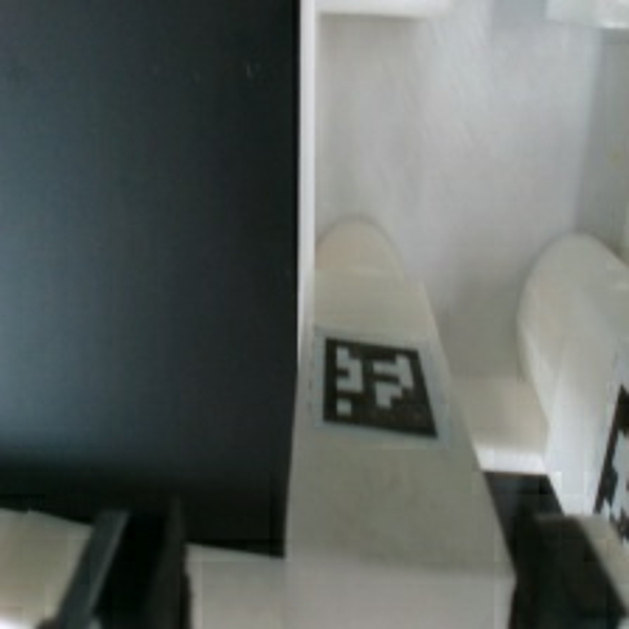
Estimate, in the real 3D scene, the distance from the surface at column 565, row 363 to the surface at column 273, row 259.
A) 143 mm
B) 85 mm
=> B
What's the camera's distance to the surface at column 85, row 518?
A) 166 mm
B) 85 mm
=> A
the depth at the surface at column 273, row 259?
A) 45 mm
B) 143 mm
C) 255 mm
D) 80 mm
=> B
How far is the surface at column 85, row 518 located from the surface at column 475, row 130?
A) 156 mm
B) 224 mm
C) 321 mm
D) 460 mm
=> A
which is deeper the surface at column 228, row 197 or the surface at column 366, row 338
A) the surface at column 228, row 197
B) the surface at column 366, row 338
=> A
depth from camera for the surface at column 475, row 130
A) 193 mm
B) 132 mm
=> B
